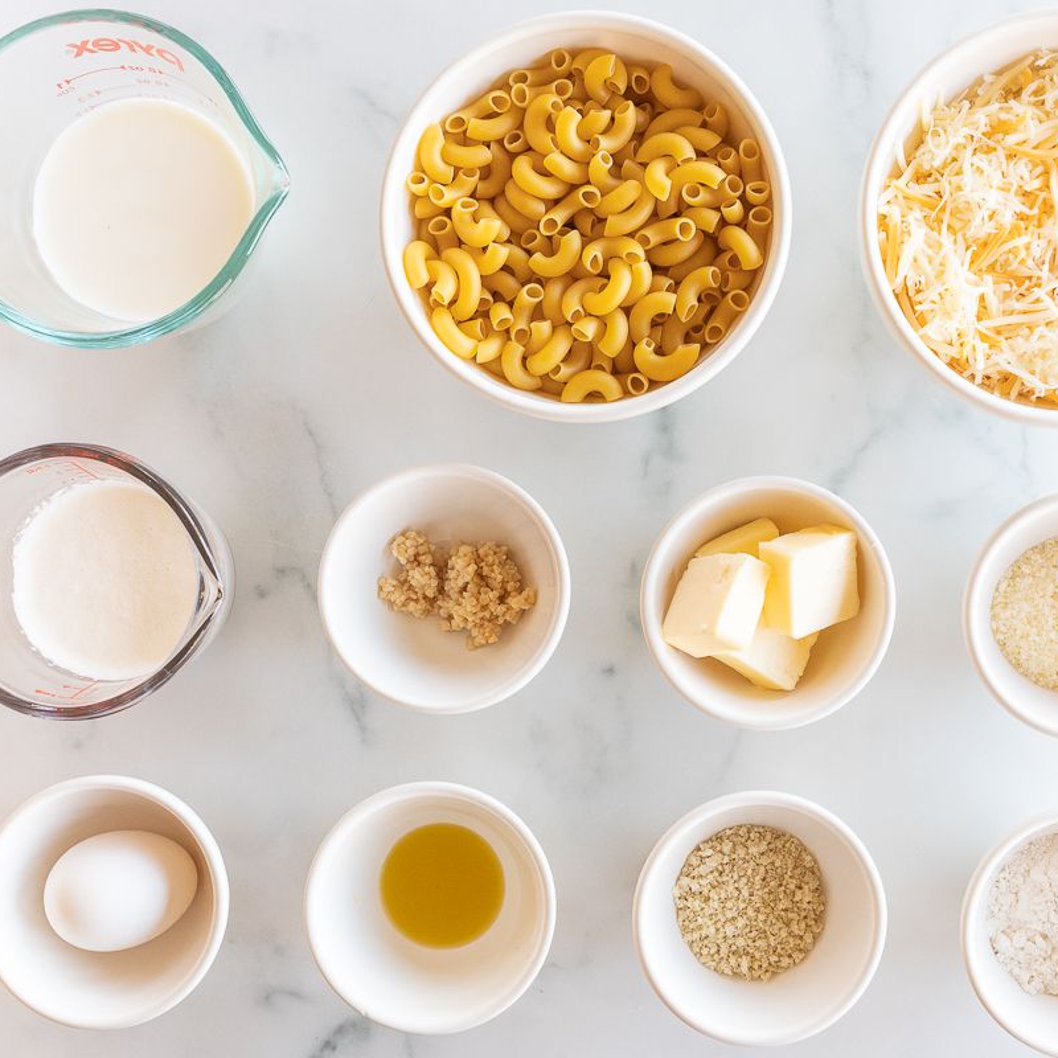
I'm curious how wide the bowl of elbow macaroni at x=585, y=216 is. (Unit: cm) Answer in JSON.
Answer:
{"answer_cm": 14.8}
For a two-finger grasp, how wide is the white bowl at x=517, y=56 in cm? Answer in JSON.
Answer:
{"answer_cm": 14.6}
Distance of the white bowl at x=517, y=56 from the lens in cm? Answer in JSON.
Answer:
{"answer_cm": 53.7}
